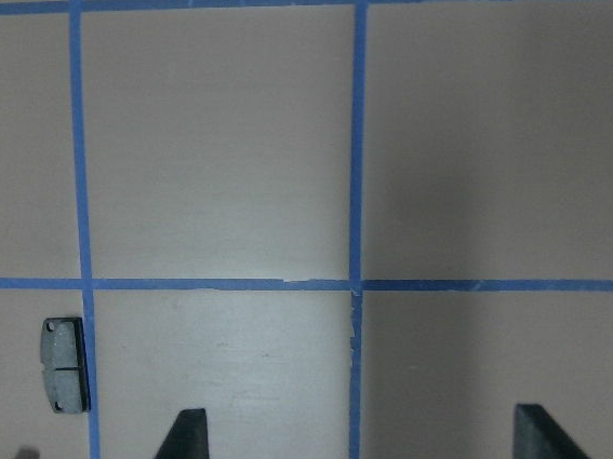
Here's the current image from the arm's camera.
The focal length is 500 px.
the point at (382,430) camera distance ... 466 mm
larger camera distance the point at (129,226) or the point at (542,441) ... The point at (129,226)
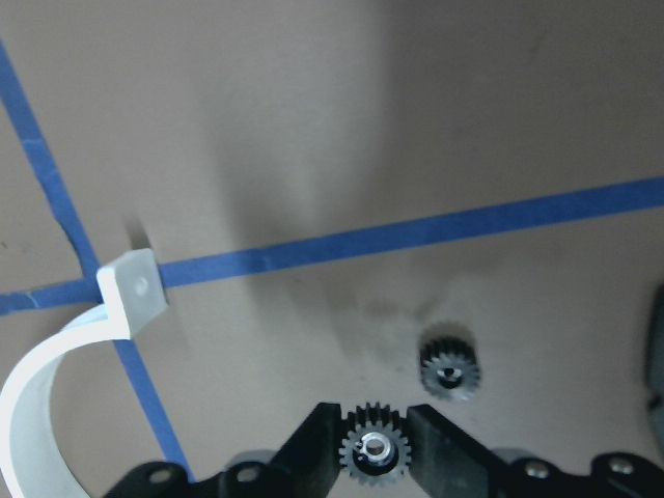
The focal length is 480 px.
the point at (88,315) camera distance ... 181 mm
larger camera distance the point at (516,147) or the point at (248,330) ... The point at (248,330)
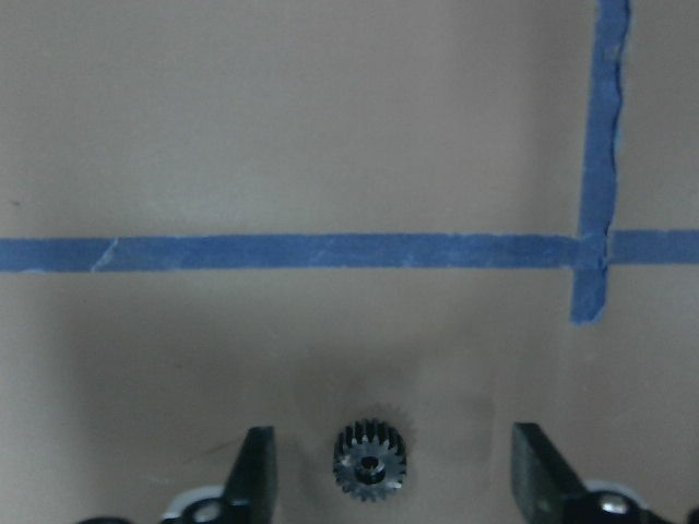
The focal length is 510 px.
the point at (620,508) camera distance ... 104 mm
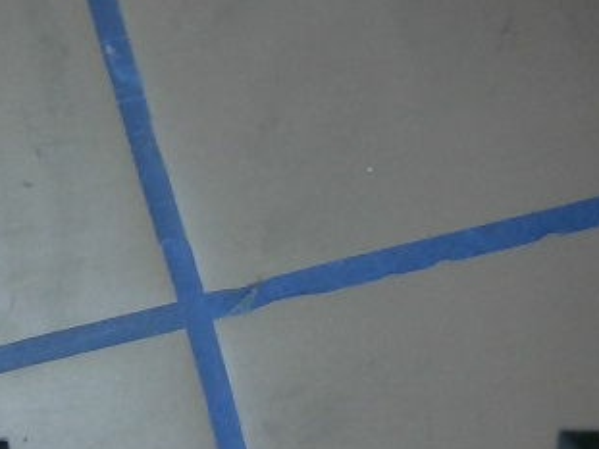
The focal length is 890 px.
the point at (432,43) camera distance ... 295 mm
